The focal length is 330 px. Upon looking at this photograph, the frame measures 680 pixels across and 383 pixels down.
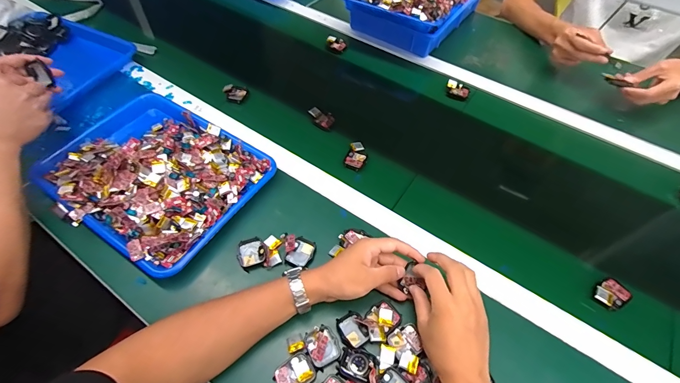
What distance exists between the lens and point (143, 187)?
1.603 feet

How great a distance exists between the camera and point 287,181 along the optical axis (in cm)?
54.3

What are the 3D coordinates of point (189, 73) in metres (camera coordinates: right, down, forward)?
(-0.486, -0.380, 1.068)

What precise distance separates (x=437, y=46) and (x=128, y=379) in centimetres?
83.0

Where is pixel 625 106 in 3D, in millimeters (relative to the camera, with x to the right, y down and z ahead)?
(679, -202, 788)

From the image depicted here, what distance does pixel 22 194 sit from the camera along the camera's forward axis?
0.49 m

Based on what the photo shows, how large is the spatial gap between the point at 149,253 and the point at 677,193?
872 mm

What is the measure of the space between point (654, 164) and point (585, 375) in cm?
42.5

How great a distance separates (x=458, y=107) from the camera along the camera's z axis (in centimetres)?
70.7

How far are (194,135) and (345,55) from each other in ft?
1.34

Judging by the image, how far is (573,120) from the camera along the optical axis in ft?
2.25

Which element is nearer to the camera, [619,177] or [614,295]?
[614,295]

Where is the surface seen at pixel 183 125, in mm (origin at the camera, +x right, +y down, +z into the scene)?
(-282, -118, 595)

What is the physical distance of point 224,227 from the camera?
490mm

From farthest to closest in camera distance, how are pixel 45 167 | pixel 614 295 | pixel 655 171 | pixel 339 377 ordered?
1. pixel 655 171
2. pixel 45 167
3. pixel 614 295
4. pixel 339 377

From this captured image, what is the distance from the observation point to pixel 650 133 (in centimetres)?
76.7

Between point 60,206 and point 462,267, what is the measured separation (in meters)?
0.57

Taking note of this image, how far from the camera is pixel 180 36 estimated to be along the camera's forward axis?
1525 millimetres

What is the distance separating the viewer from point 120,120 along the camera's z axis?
60.4cm

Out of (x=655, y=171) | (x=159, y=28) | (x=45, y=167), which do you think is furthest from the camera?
(x=159, y=28)

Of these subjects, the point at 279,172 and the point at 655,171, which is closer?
the point at 279,172

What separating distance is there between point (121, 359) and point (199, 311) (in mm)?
83

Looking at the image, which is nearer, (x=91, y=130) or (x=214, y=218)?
(x=214, y=218)
